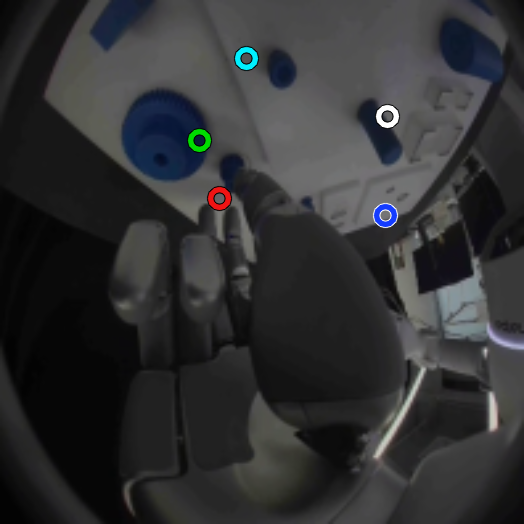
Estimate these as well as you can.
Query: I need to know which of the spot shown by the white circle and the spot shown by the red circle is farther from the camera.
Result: spot shown by the red circle
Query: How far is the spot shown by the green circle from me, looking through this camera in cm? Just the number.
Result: 9.7
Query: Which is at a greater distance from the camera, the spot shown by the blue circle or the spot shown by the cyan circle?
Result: spot shown by the blue circle
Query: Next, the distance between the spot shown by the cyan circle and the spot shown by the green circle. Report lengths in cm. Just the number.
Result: 5.4
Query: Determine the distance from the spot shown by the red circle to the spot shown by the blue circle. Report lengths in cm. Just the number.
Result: 30.3
